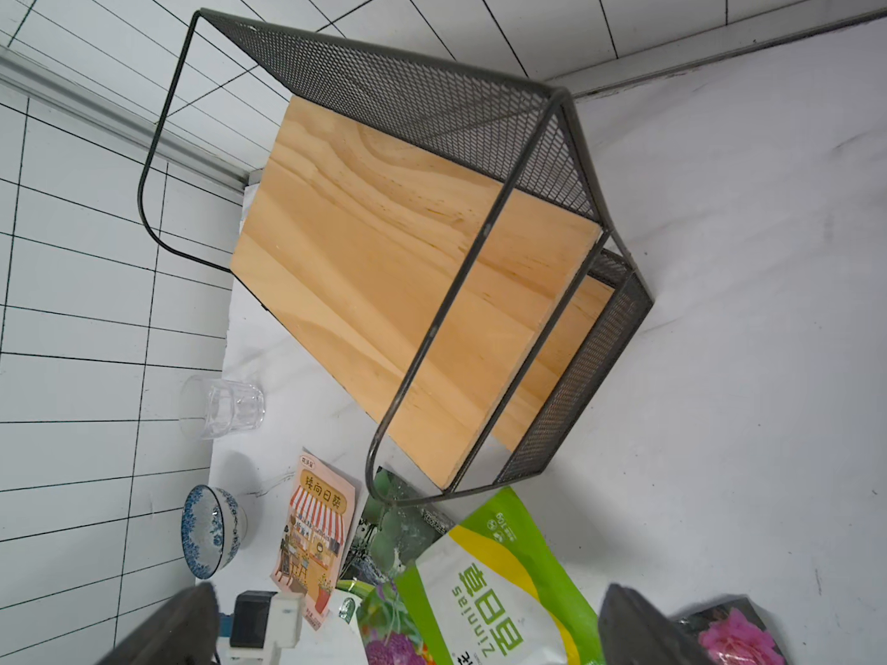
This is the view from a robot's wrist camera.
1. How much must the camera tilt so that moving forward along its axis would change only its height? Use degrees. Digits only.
34
